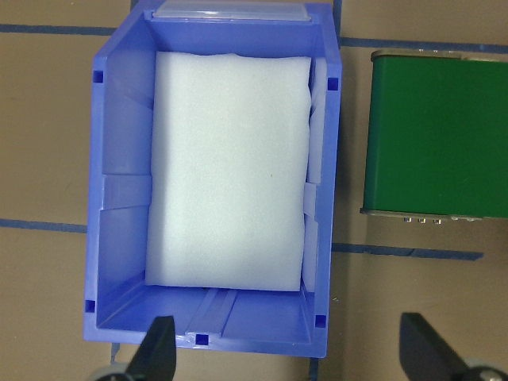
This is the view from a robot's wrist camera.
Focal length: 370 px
Of the blue bin at (219, 319) and the white foam at (230, 139), the one sitting further away is the white foam.
The span of the white foam at (230, 139) from edge to edge is 16 centimetres.
Straight-line distance, the white foam at (230, 139) to the blue bin at (219, 319): 18 centimetres.
Based on the photo, the length of the white foam at (230, 139) is estimated at 25 centimetres.
